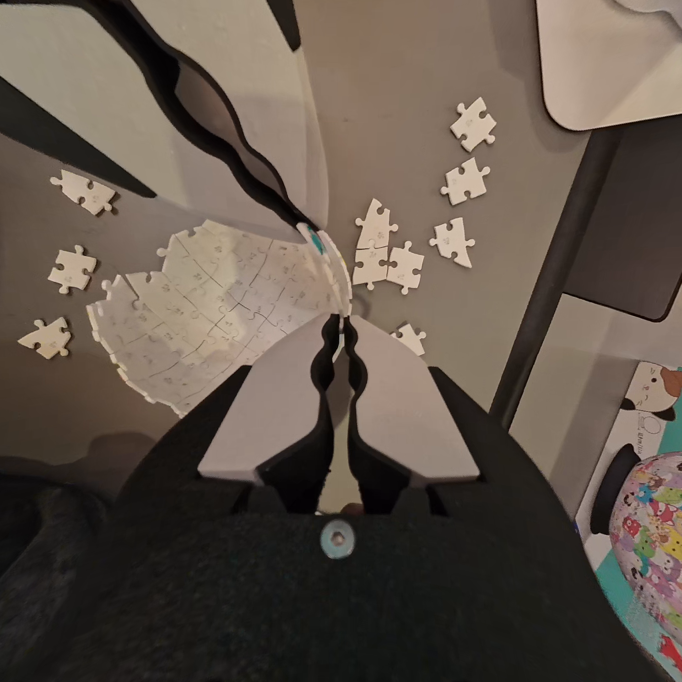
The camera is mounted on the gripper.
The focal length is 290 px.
So how far is the point at <405, 52> from the point at <477, 285> in centimeters?
Answer: around 18.5 cm
By how much does the camera's distance to the point at <477, 285> exceed its distance to the point at <166, 330> in centimeters?
Answer: around 5.6 cm
Is the camera more than 40 cm away from the point at <661, 506>?
Answer: nope
What's farther from the viewpoint: the point at <636, 281> or the point at <178, 300>?
Answer: the point at <636, 281>
camera to the point at <434, 422> distance pls
Give it in centimeters.
Answer: around 7.6 cm
What's the depth to the point at <405, 52> in centimeters?
Answer: around 21.7 cm
Between the point at <661, 506> and the point at <178, 300>, how far is it in centimeters?
Answer: around 36.8 cm
